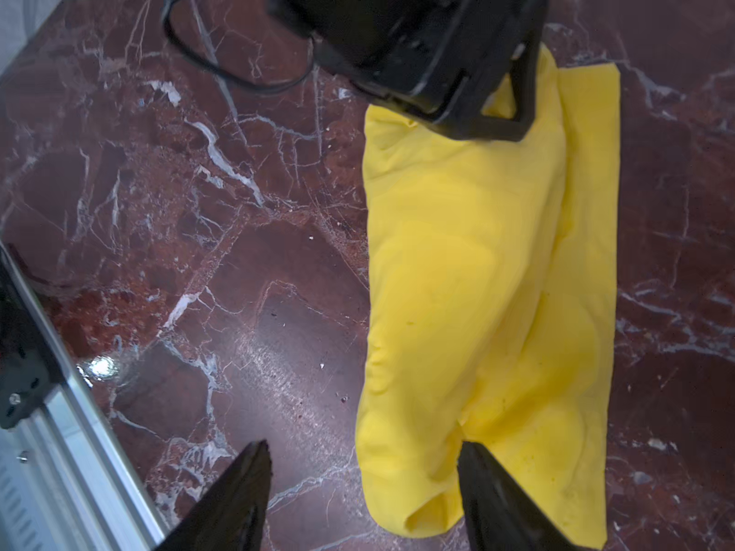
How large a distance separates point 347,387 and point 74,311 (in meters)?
0.283

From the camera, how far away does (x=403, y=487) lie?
14.3 cm

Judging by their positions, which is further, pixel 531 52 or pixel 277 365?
pixel 277 365

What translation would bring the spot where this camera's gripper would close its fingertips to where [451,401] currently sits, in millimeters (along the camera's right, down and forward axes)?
(42, 7, 58)

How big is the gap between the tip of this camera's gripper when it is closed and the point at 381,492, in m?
0.071

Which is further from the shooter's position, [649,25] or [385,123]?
[649,25]

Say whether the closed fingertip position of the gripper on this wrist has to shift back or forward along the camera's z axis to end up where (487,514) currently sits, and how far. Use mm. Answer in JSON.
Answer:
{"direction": "back", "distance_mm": 20}

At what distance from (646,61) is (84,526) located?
22.24 inches

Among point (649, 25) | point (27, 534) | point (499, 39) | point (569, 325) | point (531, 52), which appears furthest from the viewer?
point (27, 534)

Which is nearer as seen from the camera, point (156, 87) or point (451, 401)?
point (451, 401)

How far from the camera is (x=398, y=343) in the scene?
6.15 inches

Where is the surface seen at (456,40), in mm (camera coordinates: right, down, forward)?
(33, -81, 115)

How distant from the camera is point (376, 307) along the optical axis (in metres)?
0.168

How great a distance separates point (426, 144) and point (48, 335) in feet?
1.281

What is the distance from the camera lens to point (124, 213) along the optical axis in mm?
304

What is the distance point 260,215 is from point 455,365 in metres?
0.205

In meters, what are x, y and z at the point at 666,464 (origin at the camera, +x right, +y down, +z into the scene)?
(0.183, 0.108, 0.190)

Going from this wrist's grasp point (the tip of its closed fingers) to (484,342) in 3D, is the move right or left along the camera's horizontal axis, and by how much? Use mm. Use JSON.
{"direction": "right", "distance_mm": 57}

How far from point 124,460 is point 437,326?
0.977 feet

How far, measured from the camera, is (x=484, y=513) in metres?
0.077

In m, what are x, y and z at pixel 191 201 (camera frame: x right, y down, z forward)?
(-0.166, -0.065, 0.290)

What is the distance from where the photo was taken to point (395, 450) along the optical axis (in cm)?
14.6

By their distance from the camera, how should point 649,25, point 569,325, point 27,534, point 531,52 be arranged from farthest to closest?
point 27,534, point 649,25, point 569,325, point 531,52

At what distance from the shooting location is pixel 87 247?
1.009 feet

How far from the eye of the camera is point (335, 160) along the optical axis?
0.870 ft

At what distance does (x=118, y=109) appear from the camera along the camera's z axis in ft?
1.070

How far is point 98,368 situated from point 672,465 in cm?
44.8
